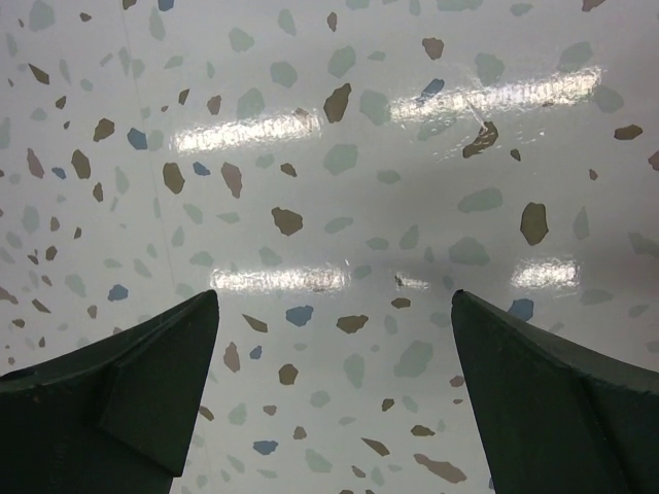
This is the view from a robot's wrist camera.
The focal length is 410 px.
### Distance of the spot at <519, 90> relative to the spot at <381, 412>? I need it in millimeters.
That's roughly 187 mm.

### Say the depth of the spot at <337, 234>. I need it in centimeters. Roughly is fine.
It's roughly 22 cm from the lens.

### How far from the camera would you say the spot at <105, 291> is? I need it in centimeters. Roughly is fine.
The camera is 28 cm from the spot at <105, 291>.

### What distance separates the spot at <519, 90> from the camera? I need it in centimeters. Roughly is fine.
The camera is 18 cm from the spot at <519, 90>.

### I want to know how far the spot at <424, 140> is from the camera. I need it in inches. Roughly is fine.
Close to 8 in.

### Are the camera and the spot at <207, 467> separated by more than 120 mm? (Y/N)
Y

